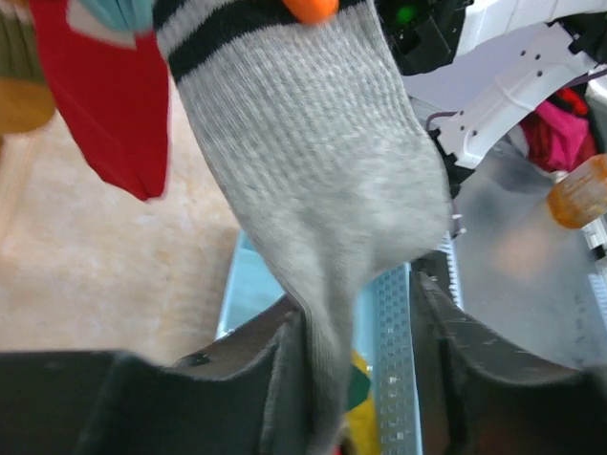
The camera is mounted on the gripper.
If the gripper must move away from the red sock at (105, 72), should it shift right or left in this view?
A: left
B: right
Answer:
B
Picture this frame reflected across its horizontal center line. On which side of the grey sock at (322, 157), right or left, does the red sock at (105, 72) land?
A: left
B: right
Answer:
A
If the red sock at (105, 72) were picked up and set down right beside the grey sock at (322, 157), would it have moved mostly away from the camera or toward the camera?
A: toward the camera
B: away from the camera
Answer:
A
